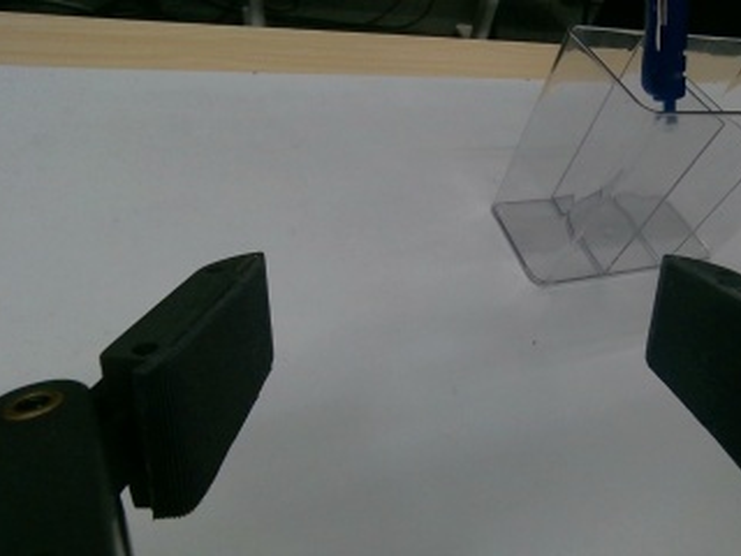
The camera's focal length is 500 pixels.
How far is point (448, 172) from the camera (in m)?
0.291
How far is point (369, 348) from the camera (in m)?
0.207
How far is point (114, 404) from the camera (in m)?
0.067
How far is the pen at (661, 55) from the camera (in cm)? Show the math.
Real span ≈ 1.6 cm
Endpoints: (642, 54), (683, 57)
Span in pixels = √((683 − 642)² + (57 − 54)²) = 41 px
Depth = focal length × real span / span in pixels = 500 × 1.6 / 41 = 19.5 cm
